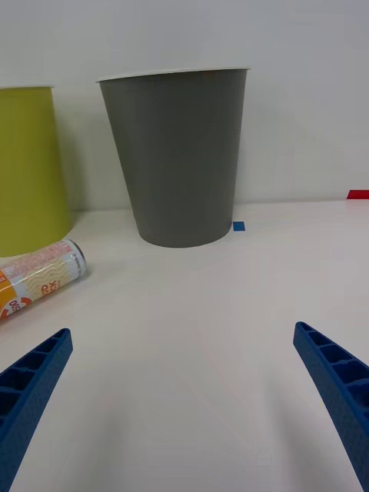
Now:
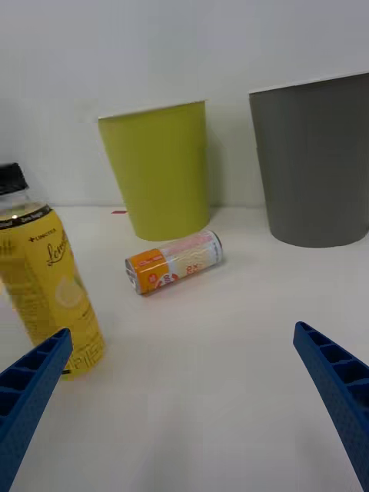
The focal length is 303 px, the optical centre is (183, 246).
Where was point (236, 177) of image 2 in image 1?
[98, 178]
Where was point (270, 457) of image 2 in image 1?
out of view
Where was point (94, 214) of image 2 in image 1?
out of view
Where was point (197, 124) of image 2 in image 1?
[43, 114]
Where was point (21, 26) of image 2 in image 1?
out of view
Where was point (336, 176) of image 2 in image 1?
[197, 174]
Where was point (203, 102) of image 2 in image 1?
[48, 89]
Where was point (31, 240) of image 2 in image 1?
out of view
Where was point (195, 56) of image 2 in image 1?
[34, 34]
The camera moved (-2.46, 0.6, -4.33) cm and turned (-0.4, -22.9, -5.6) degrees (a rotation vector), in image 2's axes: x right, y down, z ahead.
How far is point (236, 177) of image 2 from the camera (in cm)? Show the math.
Same point in image 1: (98, 178)
Lens distortion: small
Without the rotation = (98, 178) rotated by (0.4, 22.9, 5.6) degrees = (228, 176)
Disparity in x = 228 - 236 = -8 px, too small to triangulate
Depth by eye: about 64.7 cm
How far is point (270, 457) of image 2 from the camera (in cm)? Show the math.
Same point in image 1: out of view, so can't triangulate
Depth by eye: about 20.8 cm
